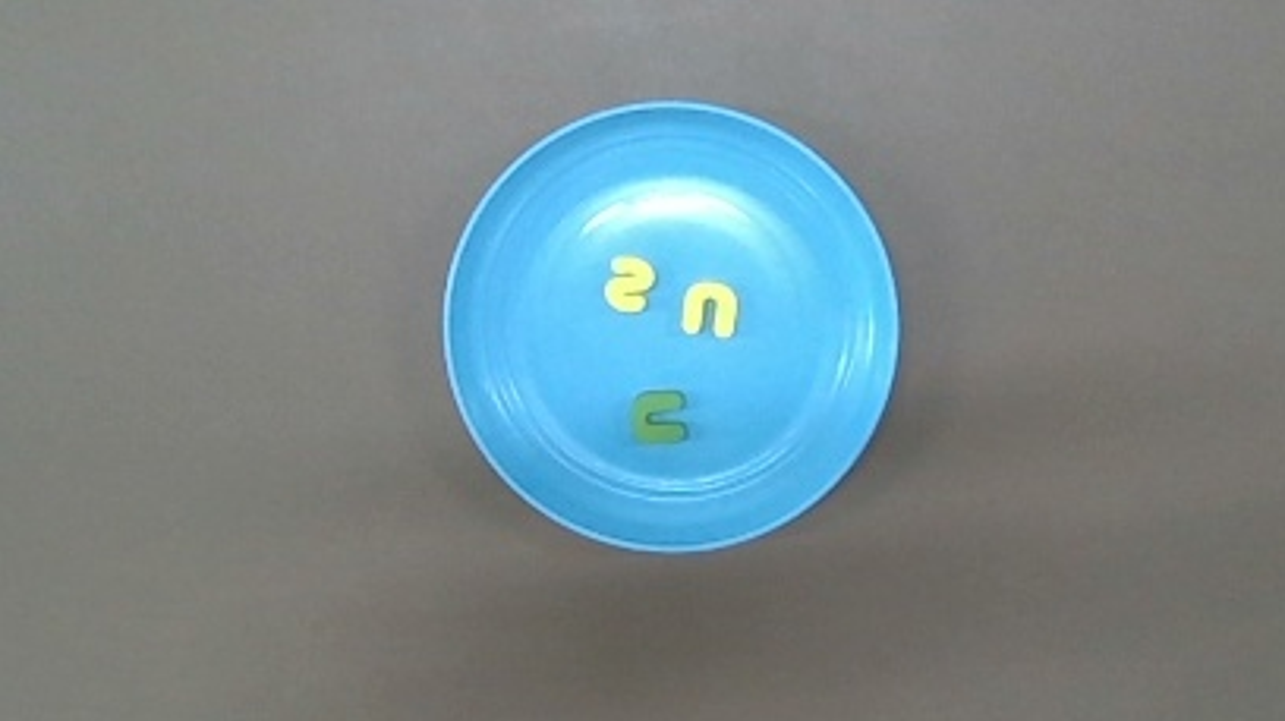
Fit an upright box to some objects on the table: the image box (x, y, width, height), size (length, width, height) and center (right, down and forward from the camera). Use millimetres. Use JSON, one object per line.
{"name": "blue plate", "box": [444, 101, 454, 453], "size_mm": [192, 192, 21], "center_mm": [13, -15, 545]}

